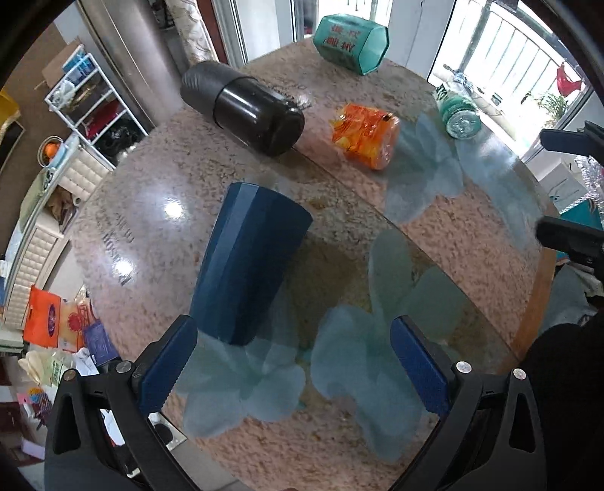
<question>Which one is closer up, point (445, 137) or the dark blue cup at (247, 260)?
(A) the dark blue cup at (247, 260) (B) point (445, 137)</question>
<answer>A</answer>
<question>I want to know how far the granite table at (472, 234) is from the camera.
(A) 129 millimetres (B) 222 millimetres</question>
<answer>B</answer>
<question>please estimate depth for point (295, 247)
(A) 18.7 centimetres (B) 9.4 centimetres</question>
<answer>A</answer>
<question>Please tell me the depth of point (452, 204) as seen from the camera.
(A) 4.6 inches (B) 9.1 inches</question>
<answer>B</answer>
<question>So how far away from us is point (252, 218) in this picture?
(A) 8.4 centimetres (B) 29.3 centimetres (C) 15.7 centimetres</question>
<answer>C</answer>
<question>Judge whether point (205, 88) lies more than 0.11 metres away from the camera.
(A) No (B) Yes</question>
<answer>B</answer>
